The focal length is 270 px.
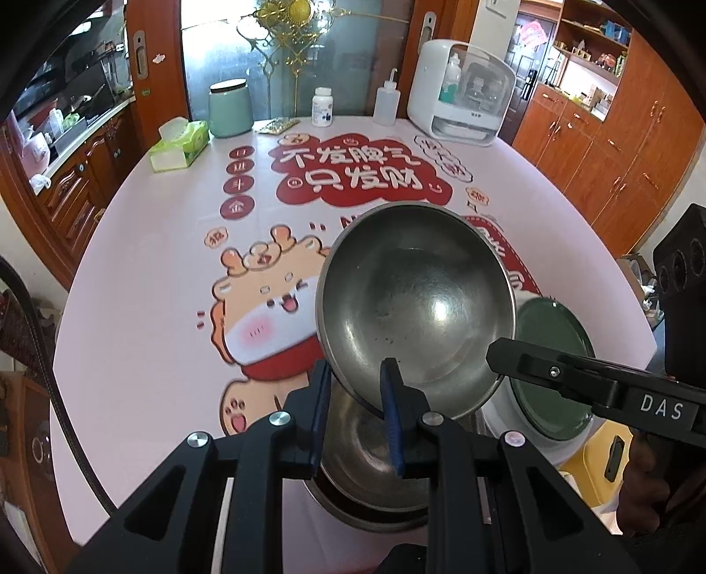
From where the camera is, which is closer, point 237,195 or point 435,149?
point 237,195

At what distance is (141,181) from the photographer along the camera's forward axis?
1.355 feet

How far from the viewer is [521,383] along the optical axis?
0.22 metres

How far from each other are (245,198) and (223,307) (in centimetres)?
20.3

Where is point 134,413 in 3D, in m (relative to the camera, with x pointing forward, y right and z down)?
(0.197, -0.226, 0.119)

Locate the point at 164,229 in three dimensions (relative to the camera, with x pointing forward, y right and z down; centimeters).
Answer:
(33.9, -28.9, -10.9)

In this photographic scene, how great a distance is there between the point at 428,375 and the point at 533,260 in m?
0.38

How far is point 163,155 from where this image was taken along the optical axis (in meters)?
0.40

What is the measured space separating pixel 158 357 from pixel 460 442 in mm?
295

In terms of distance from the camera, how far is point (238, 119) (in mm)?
497

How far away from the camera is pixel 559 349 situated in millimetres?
253

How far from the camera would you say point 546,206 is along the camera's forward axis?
510 millimetres

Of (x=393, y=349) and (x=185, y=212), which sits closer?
(x=393, y=349)

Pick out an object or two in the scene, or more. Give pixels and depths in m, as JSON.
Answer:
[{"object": "steel bowl", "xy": [417, 305], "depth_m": 0.159}, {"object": "white appliance", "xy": [459, 106], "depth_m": 0.521}, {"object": "green canister", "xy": [230, 108], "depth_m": 0.463}, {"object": "squeeze bottle", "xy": [386, 104], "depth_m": 0.574}, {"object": "round table", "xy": [146, 274], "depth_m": 0.291}, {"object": "tissue box", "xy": [179, 146], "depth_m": 0.398}]

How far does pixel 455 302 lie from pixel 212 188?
1.431 feet

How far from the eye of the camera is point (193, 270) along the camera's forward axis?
303mm

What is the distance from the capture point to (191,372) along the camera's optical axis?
0.23 meters

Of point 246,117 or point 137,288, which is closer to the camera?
point 137,288
